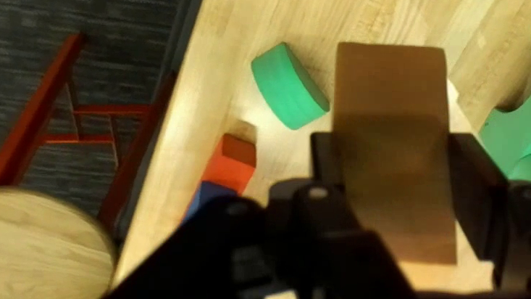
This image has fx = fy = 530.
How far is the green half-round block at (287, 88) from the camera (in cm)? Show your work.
Real size ≈ 7.4 cm
Endpoints: (262, 54), (311, 121)
Size in pixels = √((311 - 262)² + (121 - 54)²) = 83 px
Depth = focal length · real size / size in pixels = 530 · 7.4 / 83 = 47.3 cm
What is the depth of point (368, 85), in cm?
18.0
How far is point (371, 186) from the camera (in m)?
0.165
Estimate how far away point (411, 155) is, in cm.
16.8
